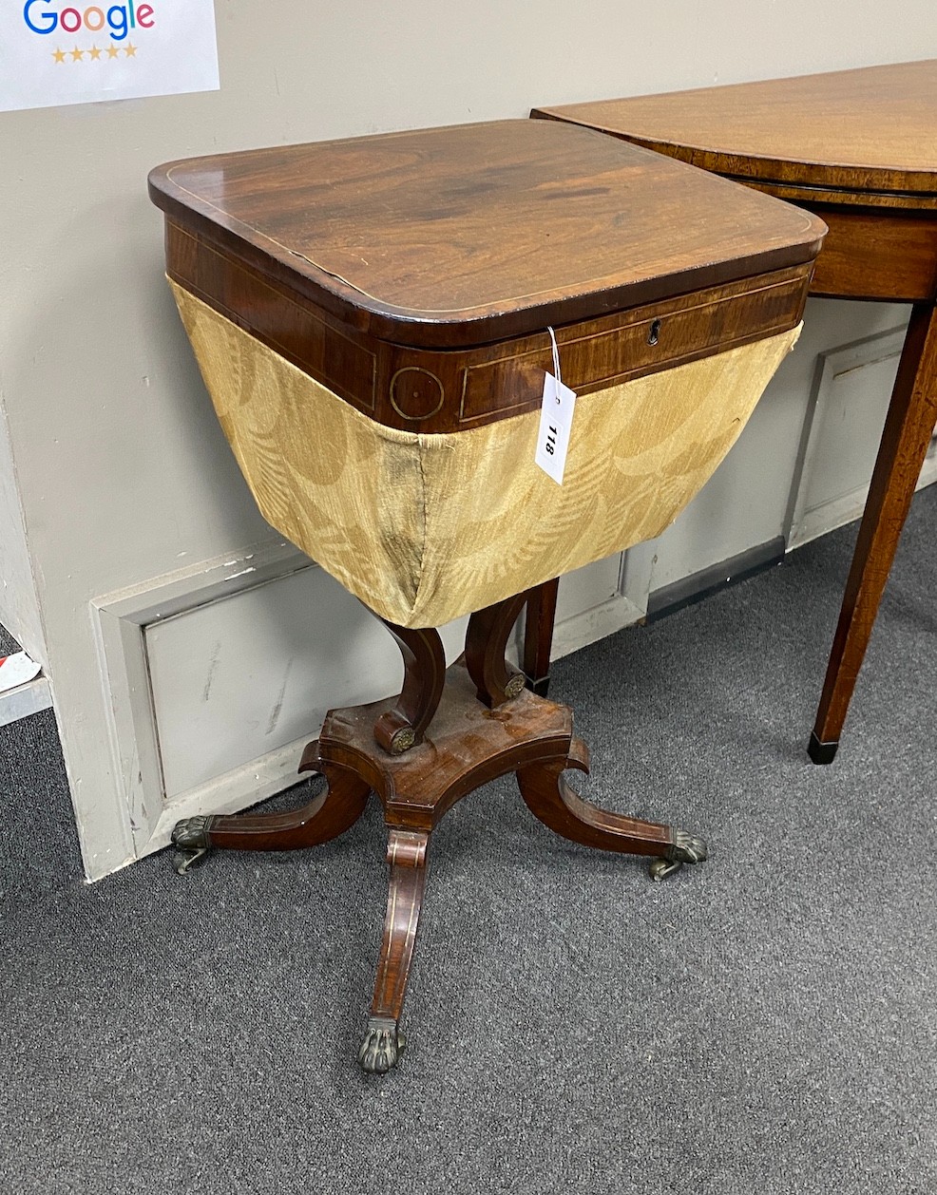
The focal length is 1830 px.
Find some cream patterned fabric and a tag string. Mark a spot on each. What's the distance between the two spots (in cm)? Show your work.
Cream patterned fabric: at (473, 476), depth ≈ 141.2 cm
Tag string: at (556, 361), depth ≈ 139.9 cm
Gap in the image plane ≈ 10.8 cm
Depth gap = 141.2 − 139.9 = 1.3 cm
Total distance = √(gap in the image plane² + depth gap²) = √(10.8² + 1.3²) = 10.9 cm
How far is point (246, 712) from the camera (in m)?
1.987
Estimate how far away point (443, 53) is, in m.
1.771
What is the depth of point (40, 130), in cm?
155.4
